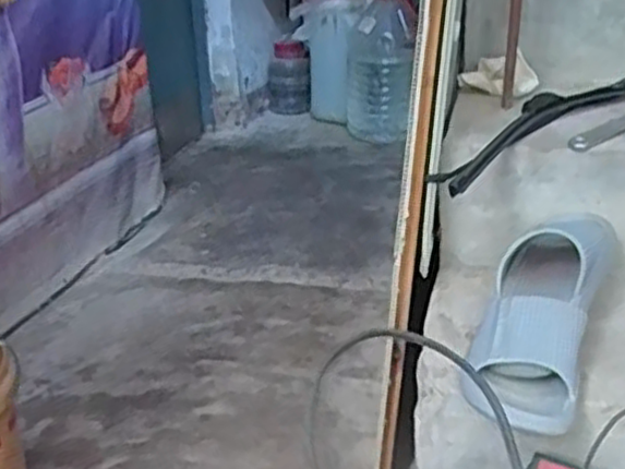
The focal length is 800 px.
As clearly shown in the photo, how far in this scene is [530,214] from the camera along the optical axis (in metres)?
0.958

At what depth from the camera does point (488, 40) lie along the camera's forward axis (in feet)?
3.732

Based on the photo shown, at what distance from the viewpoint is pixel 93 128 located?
1.903m

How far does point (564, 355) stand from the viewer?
29.55 inches

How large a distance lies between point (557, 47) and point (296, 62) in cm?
185.2

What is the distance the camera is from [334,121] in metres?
2.738

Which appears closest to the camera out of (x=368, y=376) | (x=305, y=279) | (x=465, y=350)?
(x=465, y=350)

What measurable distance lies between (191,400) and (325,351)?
0.899 ft

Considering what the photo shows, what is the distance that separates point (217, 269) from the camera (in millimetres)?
1857

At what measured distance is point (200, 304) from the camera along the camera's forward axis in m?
1.716

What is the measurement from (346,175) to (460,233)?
1455 mm

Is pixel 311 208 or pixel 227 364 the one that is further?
pixel 311 208

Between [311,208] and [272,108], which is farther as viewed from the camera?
[272,108]

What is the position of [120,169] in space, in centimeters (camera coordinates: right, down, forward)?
(-48.0, -16.2, 202.7)

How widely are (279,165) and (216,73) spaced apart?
1.421 feet

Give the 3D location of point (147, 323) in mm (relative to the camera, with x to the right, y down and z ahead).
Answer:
(-340, 184, 1673)

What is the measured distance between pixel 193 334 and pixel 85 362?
0.211 metres

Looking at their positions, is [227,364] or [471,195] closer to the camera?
[471,195]

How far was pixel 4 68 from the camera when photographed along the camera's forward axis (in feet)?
5.170

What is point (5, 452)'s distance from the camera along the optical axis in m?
1.107

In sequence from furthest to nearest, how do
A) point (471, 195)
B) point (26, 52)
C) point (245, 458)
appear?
1. point (26, 52)
2. point (245, 458)
3. point (471, 195)

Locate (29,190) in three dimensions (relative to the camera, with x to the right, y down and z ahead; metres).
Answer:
(-0.589, -0.092, 1.698)

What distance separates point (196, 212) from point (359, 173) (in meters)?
0.512
